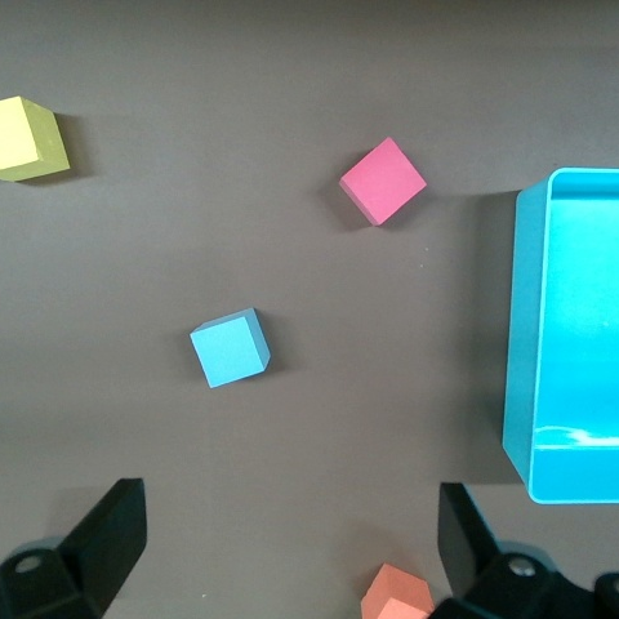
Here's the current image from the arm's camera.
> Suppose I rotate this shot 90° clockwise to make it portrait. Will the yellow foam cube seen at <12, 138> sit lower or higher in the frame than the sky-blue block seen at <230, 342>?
higher
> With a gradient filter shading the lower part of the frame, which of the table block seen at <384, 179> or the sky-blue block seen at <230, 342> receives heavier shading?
the sky-blue block
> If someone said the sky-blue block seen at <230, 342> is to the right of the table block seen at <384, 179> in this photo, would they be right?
no
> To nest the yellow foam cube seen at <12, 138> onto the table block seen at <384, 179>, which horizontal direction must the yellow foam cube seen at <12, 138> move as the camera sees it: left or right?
right
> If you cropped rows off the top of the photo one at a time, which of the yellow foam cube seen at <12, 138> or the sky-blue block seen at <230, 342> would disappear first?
the yellow foam cube
